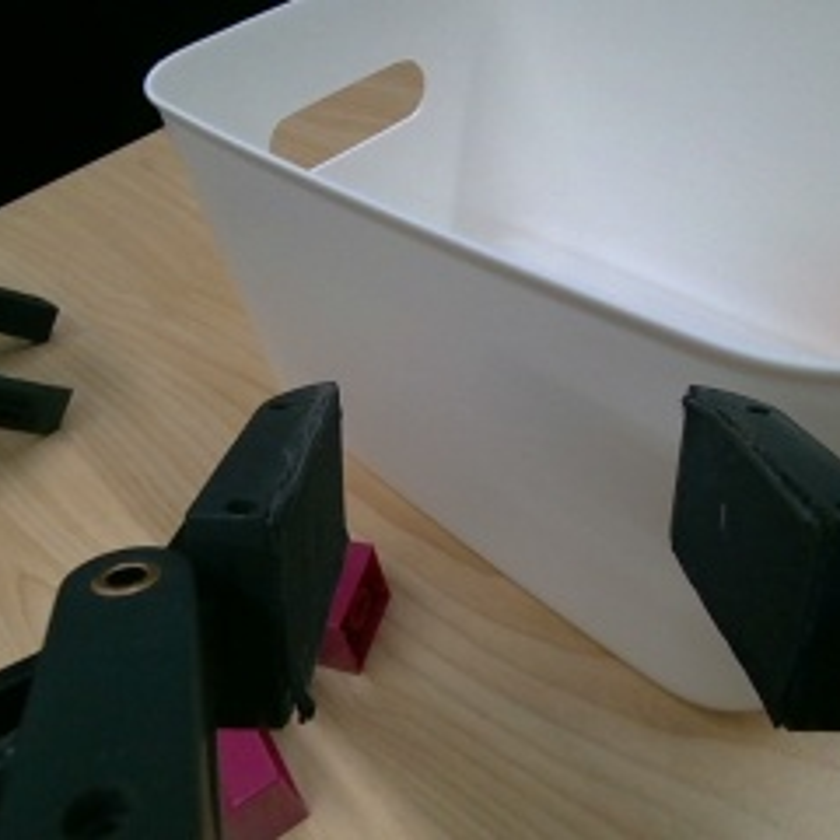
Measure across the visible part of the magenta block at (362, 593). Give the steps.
Physical size ≈ 4.1 cm
Edges: (343, 671), (374, 549)
Apparent size = sqrt((374 - 343)^2 + (671 - 549)^2) = 126 px
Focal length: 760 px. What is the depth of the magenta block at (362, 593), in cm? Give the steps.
Depth = focal length * physical size / apparent size = 760 * 4.1 / 126 = 24.7 cm
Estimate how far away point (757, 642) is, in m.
0.082
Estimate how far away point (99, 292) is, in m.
0.438
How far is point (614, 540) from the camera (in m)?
0.185
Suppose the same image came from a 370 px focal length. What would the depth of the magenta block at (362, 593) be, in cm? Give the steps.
Depth = focal length * physical size / apparent size = 370 * 4.1 / 126 = 12.0 cm
